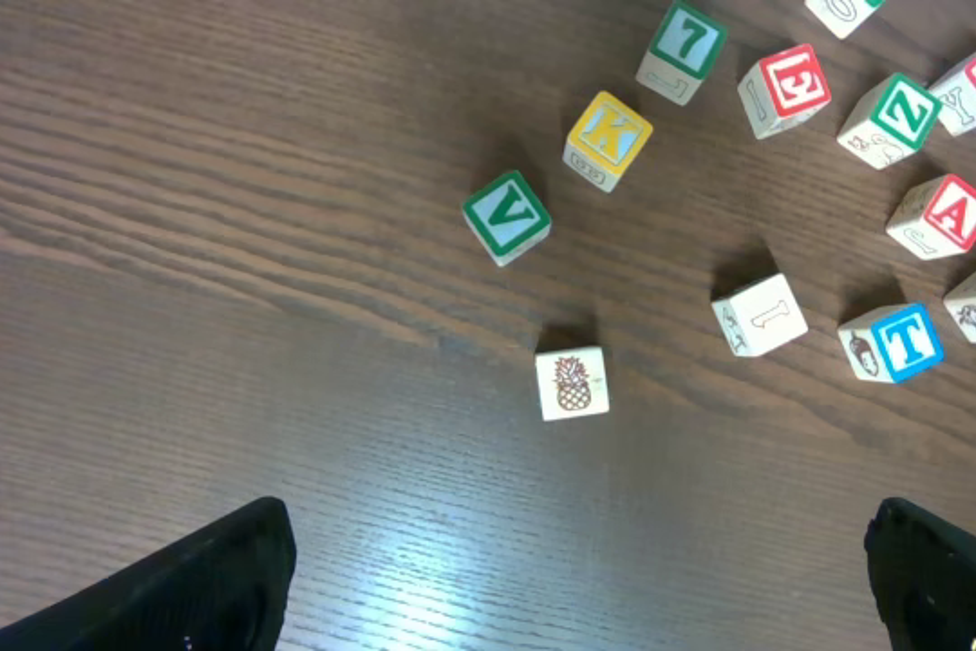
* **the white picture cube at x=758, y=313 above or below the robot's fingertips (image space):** above
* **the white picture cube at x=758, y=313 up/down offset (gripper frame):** down by 4cm
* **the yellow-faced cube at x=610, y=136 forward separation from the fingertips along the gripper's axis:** 21cm
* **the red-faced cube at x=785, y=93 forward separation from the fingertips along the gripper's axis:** 23cm
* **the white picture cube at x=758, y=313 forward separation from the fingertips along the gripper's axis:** 18cm
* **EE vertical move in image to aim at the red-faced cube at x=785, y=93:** up
